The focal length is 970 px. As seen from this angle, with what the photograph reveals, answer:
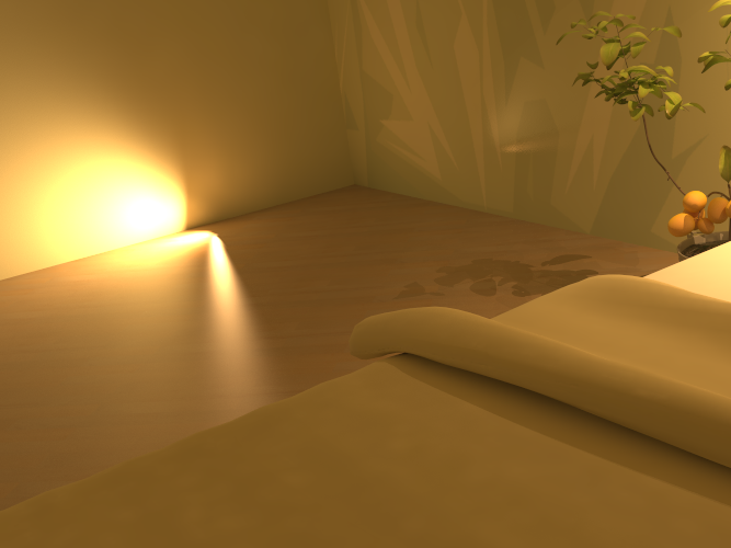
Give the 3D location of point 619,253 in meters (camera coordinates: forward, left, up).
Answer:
(3.21, -0.85, 0.07)

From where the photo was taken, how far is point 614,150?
10.6 feet

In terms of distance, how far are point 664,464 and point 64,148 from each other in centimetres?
336

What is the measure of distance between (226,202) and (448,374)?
10.2 ft

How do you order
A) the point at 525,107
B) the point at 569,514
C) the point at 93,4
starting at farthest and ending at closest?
the point at 93,4
the point at 525,107
the point at 569,514

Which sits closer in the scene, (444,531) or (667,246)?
(444,531)

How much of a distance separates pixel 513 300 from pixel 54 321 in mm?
1565

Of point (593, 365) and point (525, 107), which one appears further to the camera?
point (525, 107)

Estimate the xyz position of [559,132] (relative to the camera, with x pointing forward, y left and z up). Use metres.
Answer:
(3.44, -0.70, 0.51)

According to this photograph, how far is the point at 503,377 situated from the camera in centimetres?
135

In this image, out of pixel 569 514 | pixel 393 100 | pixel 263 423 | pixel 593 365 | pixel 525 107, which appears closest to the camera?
pixel 569 514

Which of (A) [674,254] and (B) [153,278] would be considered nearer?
(A) [674,254]

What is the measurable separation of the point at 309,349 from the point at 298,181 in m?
1.94

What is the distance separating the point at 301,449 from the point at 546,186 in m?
2.46

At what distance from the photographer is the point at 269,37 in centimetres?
440

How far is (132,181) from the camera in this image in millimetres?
4191

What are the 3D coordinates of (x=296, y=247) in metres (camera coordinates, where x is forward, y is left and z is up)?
(3.84, 0.27, 0.11)

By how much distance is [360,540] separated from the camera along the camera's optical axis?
1.08m

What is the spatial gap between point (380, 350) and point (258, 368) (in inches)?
46.9

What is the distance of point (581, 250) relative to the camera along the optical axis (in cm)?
330

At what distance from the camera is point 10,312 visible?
140 inches

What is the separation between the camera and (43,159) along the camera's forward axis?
13.1 feet

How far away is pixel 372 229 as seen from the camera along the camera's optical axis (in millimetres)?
3935
